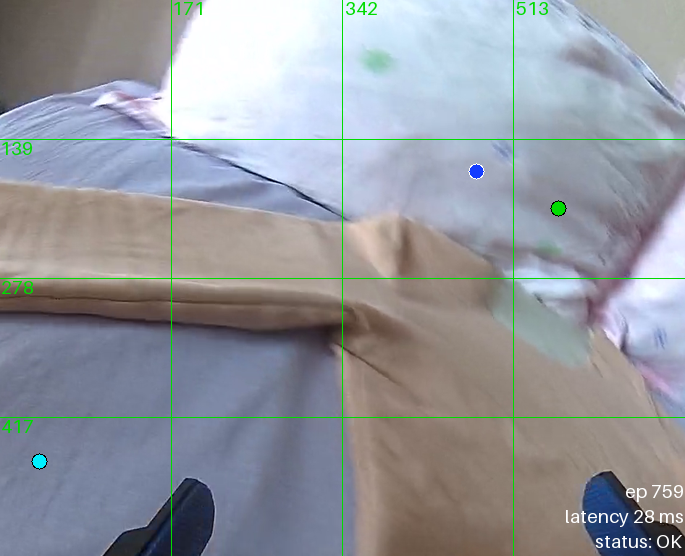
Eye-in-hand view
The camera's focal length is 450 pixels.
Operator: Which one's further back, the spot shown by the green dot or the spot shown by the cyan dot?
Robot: The spot shown by the green dot.
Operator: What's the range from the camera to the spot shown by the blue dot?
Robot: ~14.1 in.
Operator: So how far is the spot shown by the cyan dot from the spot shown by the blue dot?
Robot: ~13.9 in.
